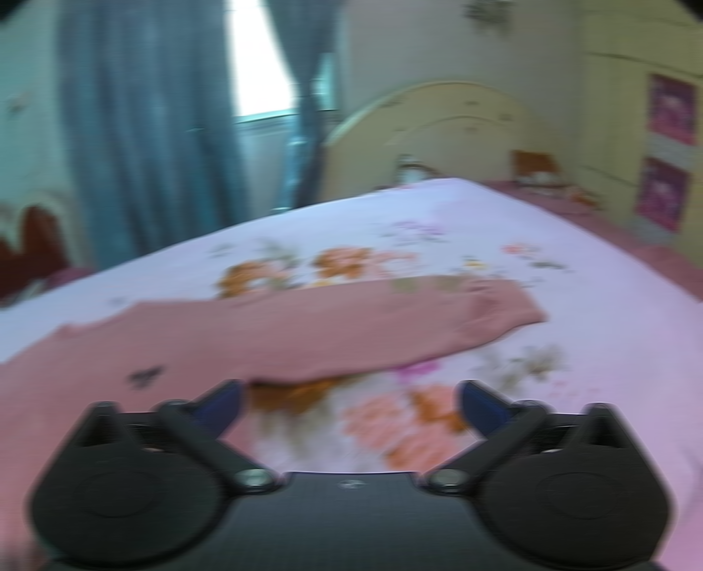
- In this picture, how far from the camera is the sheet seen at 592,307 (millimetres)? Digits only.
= 375
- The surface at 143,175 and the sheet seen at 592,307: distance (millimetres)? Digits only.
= 1560
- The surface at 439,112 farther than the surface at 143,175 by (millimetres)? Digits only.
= 286
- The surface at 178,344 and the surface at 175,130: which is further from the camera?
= surface at 175,130
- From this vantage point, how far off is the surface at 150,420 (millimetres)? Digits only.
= 79
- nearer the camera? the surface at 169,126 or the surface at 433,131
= surface at 169,126
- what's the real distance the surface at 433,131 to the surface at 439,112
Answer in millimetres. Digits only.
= 113
